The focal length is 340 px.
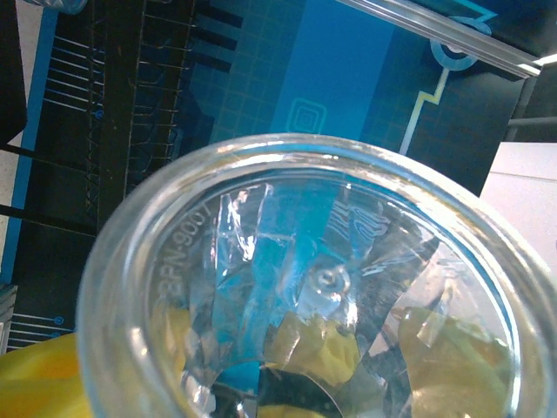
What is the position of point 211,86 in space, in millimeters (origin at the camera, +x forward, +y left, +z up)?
(655, 131, 236)

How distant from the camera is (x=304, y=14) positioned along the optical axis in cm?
65.4

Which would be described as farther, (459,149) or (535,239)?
(535,239)

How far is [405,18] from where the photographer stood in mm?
660

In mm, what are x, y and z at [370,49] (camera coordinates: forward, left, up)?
(685, -187, 324)

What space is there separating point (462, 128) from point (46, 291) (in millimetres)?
945

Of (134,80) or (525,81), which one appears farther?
(525,81)

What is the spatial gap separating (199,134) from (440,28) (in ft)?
1.719

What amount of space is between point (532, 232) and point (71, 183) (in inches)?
69.00

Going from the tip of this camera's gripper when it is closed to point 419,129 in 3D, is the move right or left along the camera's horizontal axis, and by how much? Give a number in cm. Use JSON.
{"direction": "right", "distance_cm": 30.7}

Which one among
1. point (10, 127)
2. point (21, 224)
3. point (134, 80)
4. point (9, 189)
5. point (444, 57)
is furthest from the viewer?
point (444, 57)

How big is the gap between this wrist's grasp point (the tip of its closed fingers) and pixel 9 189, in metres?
0.645

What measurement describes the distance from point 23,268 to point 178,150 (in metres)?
0.383

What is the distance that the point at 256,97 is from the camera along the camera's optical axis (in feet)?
2.209

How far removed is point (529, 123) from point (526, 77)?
1532mm

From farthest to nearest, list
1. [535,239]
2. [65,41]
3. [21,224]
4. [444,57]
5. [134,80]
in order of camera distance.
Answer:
[535,239] → [444,57] → [21,224] → [65,41] → [134,80]

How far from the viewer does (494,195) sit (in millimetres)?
1747

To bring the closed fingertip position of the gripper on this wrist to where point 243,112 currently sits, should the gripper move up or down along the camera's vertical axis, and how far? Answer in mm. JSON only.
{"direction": "up", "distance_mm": 225}

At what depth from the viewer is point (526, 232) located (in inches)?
59.54

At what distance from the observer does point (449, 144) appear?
2.468 feet

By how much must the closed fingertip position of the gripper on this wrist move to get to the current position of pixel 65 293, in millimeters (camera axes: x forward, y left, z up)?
(590, 435, -138)

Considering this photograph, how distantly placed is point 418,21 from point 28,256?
0.894 metres

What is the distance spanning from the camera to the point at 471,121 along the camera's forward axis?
0.747 meters

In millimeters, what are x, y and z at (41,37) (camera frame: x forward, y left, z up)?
(555, 392, 282)

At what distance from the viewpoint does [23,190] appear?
61.4cm

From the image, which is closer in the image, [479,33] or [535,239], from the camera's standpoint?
[479,33]

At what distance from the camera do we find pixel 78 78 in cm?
61.1
